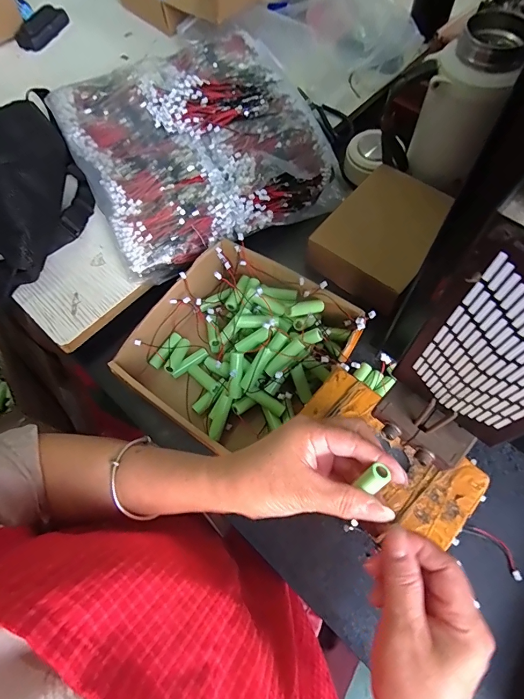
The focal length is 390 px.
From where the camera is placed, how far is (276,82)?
0.556 metres

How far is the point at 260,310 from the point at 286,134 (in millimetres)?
254

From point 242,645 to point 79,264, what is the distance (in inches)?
17.44

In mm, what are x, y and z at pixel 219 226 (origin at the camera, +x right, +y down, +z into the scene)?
(-52, -152, 480)

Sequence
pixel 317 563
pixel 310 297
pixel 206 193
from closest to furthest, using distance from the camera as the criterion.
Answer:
pixel 317 563
pixel 310 297
pixel 206 193

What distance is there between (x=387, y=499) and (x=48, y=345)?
551mm

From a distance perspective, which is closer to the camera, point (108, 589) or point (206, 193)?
point (108, 589)

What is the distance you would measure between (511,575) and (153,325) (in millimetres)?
433

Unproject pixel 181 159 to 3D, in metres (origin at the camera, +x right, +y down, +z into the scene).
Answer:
(-0.101, -0.240, 0.493)

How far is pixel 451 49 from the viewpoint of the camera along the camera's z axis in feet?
1.422

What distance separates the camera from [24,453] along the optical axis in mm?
313

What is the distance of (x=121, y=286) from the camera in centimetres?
48.5

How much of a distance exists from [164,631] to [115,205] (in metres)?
0.437

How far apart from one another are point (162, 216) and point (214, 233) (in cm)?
6.5

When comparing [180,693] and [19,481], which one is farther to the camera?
[19,481]

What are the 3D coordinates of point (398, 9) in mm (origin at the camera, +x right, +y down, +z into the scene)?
(226, -562, 646)

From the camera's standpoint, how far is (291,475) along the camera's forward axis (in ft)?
0.842

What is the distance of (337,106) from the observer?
0.627m

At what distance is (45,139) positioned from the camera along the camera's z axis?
501mm

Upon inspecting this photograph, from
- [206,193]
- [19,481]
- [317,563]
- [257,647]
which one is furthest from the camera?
[206,193]

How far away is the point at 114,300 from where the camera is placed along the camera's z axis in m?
0.476

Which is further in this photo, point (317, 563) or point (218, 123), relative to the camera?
point (218, 123)

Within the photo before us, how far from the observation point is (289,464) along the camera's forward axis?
25.9 centimetres
